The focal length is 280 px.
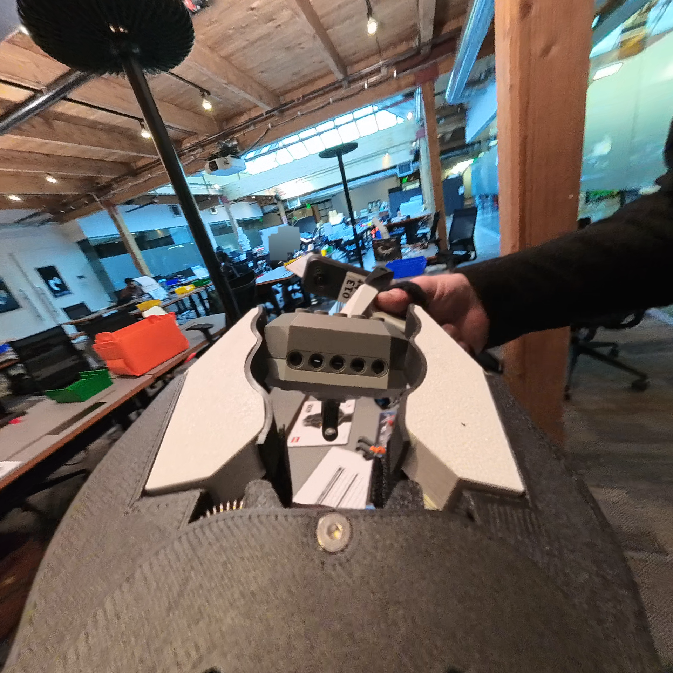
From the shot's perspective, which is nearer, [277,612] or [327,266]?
[277,612]

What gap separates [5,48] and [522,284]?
4660mm

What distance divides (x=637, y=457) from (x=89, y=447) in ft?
12.40

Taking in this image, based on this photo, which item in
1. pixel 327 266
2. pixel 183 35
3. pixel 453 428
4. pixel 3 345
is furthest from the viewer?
pixel 3 345

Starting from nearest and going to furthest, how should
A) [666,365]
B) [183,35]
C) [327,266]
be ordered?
1. [327,266]
2. [183,35]
3. [666,365]

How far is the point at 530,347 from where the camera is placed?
3.454 feet

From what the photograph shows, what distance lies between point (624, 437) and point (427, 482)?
1.95 meters

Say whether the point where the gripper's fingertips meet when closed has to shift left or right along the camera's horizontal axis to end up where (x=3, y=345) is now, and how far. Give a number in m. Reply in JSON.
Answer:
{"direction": "left", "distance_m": 3.968}

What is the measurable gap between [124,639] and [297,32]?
5.09 meters

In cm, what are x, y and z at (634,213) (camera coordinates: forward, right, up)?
(27.6, 29.2, 12.0)

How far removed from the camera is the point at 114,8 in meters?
0.70

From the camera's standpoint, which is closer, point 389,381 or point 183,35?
point 389,381

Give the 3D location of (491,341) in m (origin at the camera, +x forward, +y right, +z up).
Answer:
(0.282, 0.154, -0.005)

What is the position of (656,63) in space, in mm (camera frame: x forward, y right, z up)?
(2012, 2280, 1942)

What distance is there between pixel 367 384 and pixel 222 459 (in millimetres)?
59

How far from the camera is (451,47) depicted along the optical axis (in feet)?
13.63

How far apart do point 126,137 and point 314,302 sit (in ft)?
13.94

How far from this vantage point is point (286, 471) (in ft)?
0.26

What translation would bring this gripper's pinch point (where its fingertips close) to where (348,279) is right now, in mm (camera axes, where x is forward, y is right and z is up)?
(175, 14, 50)

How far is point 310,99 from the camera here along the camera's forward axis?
4.74m

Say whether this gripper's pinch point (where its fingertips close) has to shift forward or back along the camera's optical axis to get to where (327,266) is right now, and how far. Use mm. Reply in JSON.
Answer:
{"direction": "forward", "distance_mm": 170}

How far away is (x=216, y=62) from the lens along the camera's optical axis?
3.40 metres

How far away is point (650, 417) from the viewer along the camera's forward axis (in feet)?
4.70

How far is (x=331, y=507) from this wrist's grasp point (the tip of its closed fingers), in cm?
56.8

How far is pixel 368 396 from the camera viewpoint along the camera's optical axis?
0.380ft

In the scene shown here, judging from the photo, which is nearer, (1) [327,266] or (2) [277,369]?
(2) [277,369]

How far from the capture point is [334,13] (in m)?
3.30
